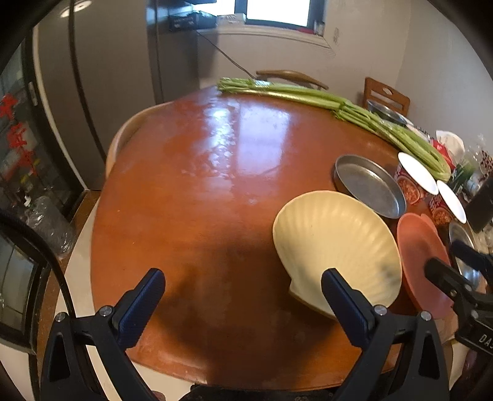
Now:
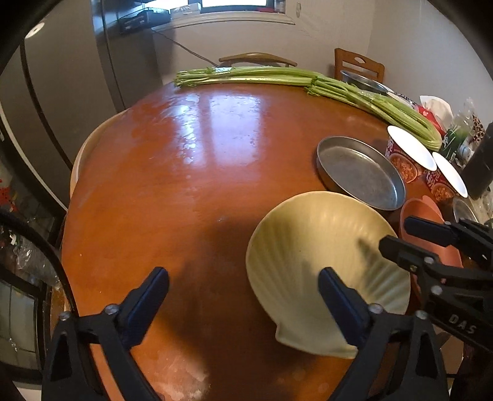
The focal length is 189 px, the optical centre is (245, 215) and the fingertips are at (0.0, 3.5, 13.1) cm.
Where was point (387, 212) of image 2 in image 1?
[387, 219]
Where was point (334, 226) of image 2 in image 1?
[342, 220]
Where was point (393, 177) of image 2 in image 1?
[397, 195]
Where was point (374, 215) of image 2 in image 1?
[376, 218]
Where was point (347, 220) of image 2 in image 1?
[353, 217]
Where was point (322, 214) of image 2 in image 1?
[334, 209]
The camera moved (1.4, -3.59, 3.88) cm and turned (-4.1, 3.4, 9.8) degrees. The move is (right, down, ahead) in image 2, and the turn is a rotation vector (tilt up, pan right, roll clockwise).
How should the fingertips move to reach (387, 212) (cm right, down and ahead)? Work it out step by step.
Same point in image 1: (387, 219)
Lens distortion: too large to triangulate
Estimated depth ~ 16.7 cm
Right of the camera ~ 15.8 cm
Down from the camera ~ -0.3 cm
From the fingertips = (right, down, depth) - fingertips = (15.8, -0.3, 16.7) - (0.0, 3.5, 13.1) = (15.8, -3.8, 3.6) cm
Would the fingertips close on that exact spot? no
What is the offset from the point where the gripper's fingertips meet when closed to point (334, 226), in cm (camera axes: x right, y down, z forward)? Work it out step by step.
Same point in image 1: (342, 220)
Lens distortion: small
Without the rotation = (342, 220) rotated by (4.1, -3.4, -9.8) degrees = (327, 191)
Parallax in y = 191 - 226 = -35 px
Pixels from centre = 191 - 215 = -24 px
Depth = (focal length * move down - pixels from centre * move ahead) / parallax = (189 * (-3.59) - (-24) * 3.88) / (-35) = (-678.51 - (-93.12)) / (-35) = -585.39 / (-35) = 16.7 cm
Right of the camera ~ 8.6 cm
Down from the camera ~ 1.1 cm
From the fingertips = (right, down, depth) - fingertips = (8.6, 1.1, 16.7) - (0.0, 3.5, 13.1) = (8.6, -2.4, 3.6) cm
Would the fingertips close on that exact spot? no
